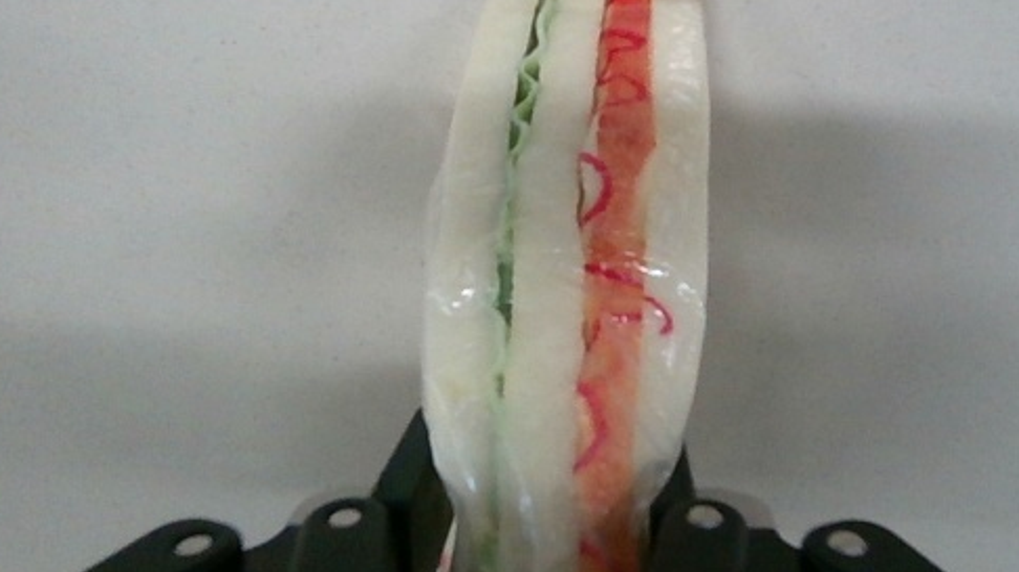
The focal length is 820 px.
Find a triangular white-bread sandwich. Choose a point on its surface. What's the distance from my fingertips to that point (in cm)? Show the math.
Where the fingertips would meet: at (551, 449), depth ≈ 16.3 cm
Triangular white-bread sandwich: at (565, 325), depth ≈ 12.9 cm
Ahead = object depth - fingertip depth = 12.9 - 16.3 = -3.4 cm
Right of the fingertips ≈ 0.5 cm
Down from the fingertips ≈ -3.1 cm
Total distance = √(ahead² + right² + down²) = √((-3.4)² + 0.5² + (-3.1)²) = 4.6 cm
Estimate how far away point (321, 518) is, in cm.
11.6
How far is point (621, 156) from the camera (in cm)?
14.0
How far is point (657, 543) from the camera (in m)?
0.113
